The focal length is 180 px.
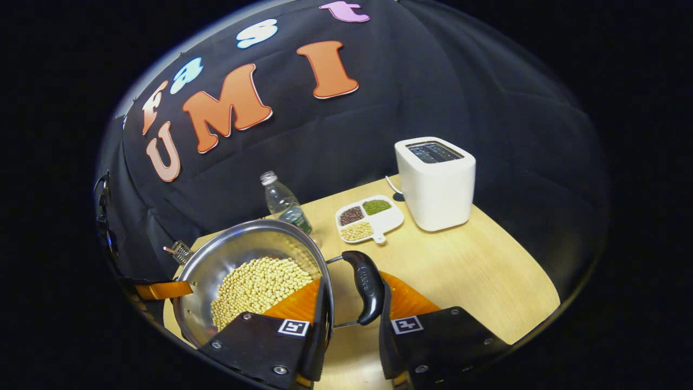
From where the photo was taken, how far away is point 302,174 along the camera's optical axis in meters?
0.63

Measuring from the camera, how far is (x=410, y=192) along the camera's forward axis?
348 mm

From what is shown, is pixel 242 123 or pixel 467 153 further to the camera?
pixel 242 123

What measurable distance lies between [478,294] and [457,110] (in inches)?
29.42

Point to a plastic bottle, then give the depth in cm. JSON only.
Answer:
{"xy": [281, 203], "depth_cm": 31.6}

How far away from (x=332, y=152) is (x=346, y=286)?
49.5 centimetres

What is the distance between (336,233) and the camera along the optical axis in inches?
16.82

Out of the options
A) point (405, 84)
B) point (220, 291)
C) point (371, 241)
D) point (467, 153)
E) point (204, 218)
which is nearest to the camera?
point (220, 291)

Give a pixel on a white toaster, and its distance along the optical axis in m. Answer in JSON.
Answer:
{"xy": [435, 181], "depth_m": 0.255}

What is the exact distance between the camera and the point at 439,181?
25.3 cm

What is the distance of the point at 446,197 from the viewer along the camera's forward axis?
269mm

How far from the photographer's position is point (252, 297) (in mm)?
187

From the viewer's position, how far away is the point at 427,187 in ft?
0.88

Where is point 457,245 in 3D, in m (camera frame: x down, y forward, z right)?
(0.069, 0.275, 0.210)

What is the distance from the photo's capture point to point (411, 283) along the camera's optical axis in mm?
248

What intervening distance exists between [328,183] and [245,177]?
0.33m

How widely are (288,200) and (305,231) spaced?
82 millimetres

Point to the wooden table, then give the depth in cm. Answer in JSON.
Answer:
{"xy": [476, 277], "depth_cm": 20.4}

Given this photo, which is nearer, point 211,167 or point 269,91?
point 269,91

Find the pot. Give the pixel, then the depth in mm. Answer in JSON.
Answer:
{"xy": [238, 254], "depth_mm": 240}

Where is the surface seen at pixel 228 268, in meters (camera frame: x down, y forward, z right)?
(0.105, 0.234, -0.187)
